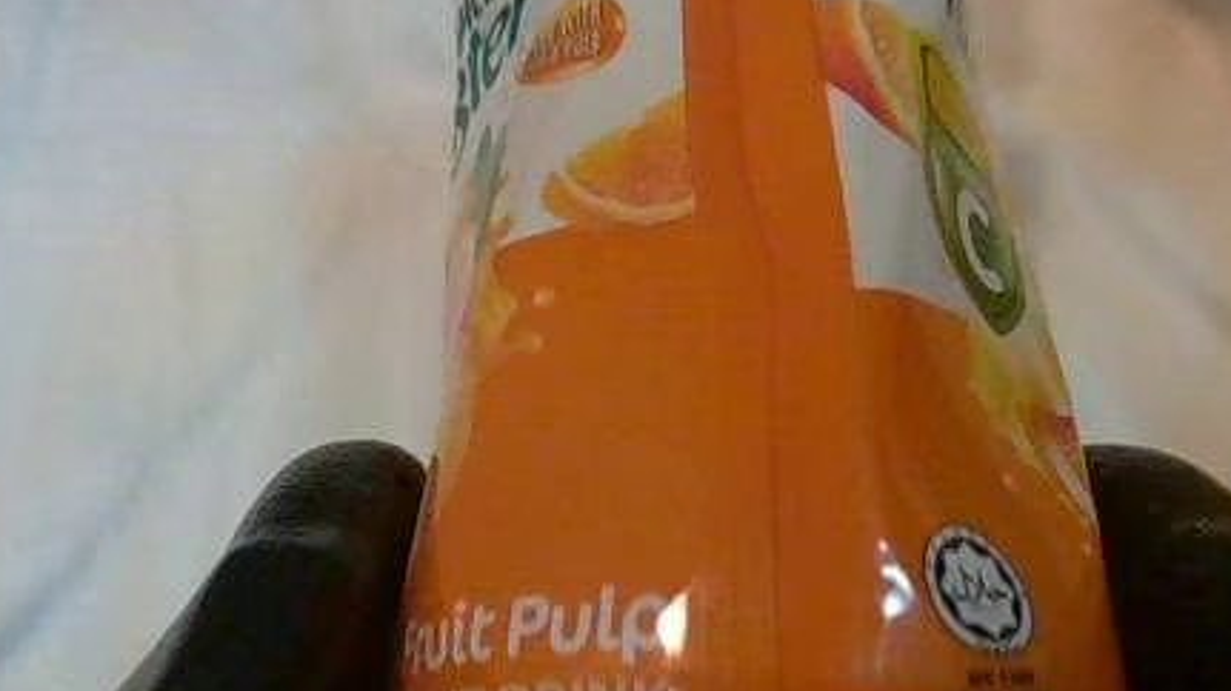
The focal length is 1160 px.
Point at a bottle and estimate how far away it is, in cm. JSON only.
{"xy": [744, 286], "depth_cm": 7.3}
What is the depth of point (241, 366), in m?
0.15
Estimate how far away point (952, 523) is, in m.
0.07
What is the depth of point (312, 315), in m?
0.15
